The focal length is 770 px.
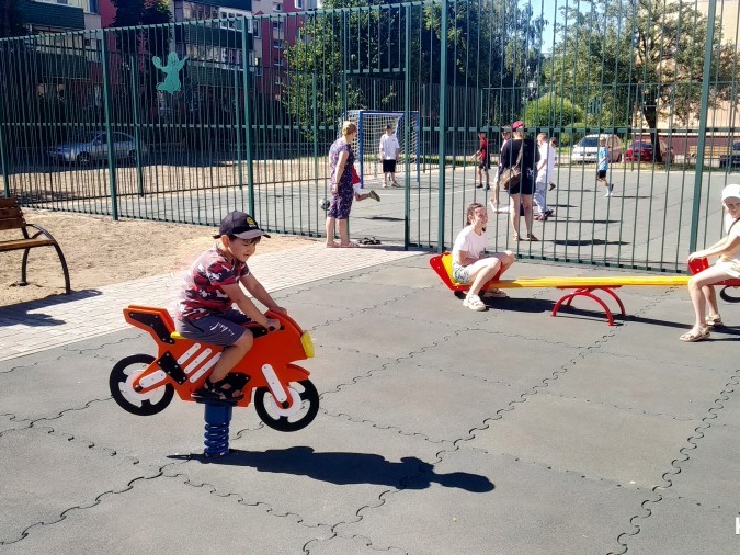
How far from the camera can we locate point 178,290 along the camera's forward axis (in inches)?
165

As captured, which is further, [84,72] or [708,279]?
[84,72]

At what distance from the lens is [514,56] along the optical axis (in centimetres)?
936

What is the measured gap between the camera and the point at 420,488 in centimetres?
383

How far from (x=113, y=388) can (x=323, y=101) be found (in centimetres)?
903

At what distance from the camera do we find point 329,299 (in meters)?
7.88

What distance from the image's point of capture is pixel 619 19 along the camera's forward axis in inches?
338

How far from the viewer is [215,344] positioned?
4.12 m

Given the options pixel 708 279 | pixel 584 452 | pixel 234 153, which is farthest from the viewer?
pixel 234 153

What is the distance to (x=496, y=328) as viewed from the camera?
22.3 ft

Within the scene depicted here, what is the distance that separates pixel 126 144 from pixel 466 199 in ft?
26.5

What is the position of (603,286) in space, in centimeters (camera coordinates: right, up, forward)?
(212, -8, 690)

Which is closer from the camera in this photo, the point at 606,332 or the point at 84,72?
the point at 606,332

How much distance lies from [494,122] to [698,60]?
14.0 metres

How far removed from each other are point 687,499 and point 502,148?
8.94 m

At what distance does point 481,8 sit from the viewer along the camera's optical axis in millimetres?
9899

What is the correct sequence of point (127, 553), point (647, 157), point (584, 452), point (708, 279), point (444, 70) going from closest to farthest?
point (127, 553) → point (584, 452) → point (708, 279) → point (444, 70) → point (647, 157)

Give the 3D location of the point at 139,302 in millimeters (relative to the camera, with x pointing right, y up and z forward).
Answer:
(-2306, -247, 7850)

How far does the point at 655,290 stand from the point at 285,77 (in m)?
8.23

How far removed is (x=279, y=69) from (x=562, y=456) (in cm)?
1016

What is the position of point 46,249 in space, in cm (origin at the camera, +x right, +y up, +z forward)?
(-462, 40, 1126)

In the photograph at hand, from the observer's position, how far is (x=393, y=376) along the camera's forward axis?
5.53 m
